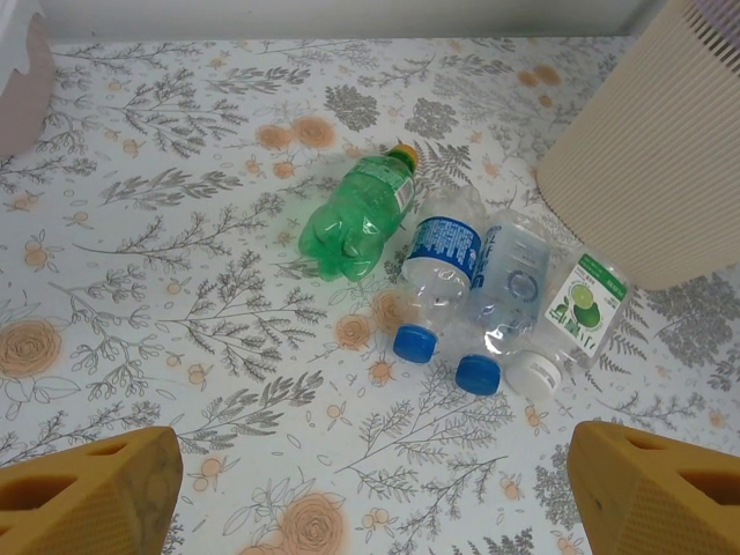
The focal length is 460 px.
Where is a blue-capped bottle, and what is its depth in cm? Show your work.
Position in the image: (437, 268)
Endpoints: (404, 263), (470, 281)
Size in pixels = √((470 - 404)² + (281 - 263)²) = 68 px
True size ≈ 5.3 cm
Depth = focal length × true size / size in pixels = 460 × 5.3 / 68 = 35.9 cm
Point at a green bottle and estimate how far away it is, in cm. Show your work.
Position in the image: (345, 234)
Endpoints: (333, 193), (395, 230)
Size in pixels = √((395 - 333)² + (230 - 193)²) = 72 px
True size ≈ 5.6 cm
Depth = focal length × true size / size in pixels = 460 × 5.6 / 72 = 35.8 cm
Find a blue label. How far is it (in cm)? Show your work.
Position in the image: (443, 237)
Endpoints: (415, 233), (476, 254)
Size in pixels = √((476 - 415)² + (254 - 233)²) = 65 px
True size ≈ 5.2 cm
Depth = focal length × true size / size in pixels = 460 × 5.2 / 65 = 36.8 cm
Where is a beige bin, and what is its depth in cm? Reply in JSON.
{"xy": [641, 176], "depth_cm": 40.7}
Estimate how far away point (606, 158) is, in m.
0.416
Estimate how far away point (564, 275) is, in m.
0.404
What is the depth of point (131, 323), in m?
0.318
